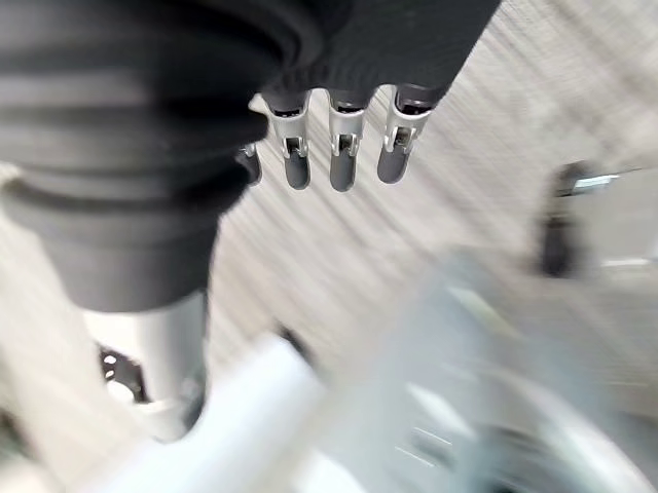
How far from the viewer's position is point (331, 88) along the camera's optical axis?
9.4 cm

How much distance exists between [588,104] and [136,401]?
0.64 m

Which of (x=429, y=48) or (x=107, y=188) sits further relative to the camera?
(x=429, y=48)

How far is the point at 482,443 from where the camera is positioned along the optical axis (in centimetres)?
34.3

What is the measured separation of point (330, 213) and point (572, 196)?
17.14 inches

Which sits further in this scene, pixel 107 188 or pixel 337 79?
pixel 337 79

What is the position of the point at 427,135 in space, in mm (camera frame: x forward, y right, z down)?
(585, 205, -229)

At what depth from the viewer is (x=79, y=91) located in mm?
41

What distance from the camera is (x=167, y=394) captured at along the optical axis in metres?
0.07

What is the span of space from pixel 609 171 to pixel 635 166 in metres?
0.03

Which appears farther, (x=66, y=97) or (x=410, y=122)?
(x=410, y=122)

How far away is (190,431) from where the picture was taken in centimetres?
8.3

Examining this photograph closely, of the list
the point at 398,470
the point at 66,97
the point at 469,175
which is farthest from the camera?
the point at 469,175

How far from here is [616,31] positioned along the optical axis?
42.3cm

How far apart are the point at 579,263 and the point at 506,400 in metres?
0.27

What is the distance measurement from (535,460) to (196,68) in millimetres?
486

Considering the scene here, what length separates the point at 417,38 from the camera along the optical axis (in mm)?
76

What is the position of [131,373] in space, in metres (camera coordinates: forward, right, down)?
(0.064, -0.036, 0.022)

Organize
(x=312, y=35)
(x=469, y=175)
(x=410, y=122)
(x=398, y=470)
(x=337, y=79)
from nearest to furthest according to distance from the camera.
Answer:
(x=312, y=35) < (x=337, y=79) < (x=410, y=122) < (x=398, y=470) < (x=469, y=175)

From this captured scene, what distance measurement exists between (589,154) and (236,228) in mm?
759

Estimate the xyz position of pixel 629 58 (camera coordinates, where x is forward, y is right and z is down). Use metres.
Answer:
(0.426, 0.427, -0.275)

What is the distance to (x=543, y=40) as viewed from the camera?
46.6 cm

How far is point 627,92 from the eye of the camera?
17.27 inches
